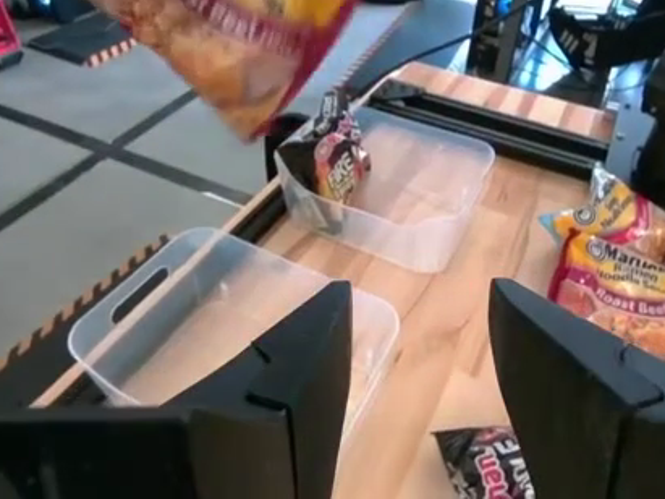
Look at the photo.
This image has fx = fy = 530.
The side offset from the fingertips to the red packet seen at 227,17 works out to 0.08m to the left.
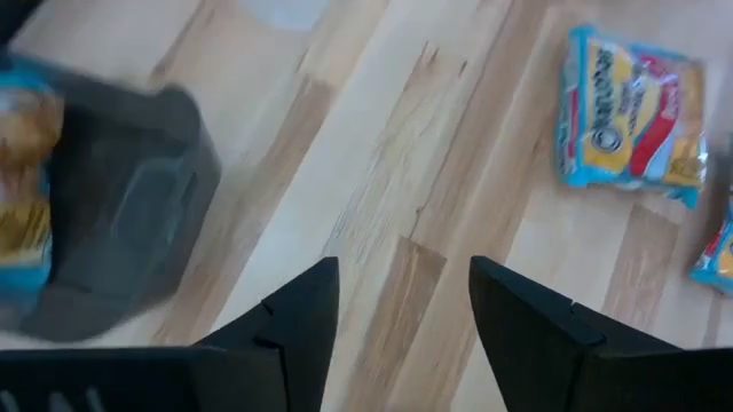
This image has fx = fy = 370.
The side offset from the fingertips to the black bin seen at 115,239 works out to 0.19m to the left.
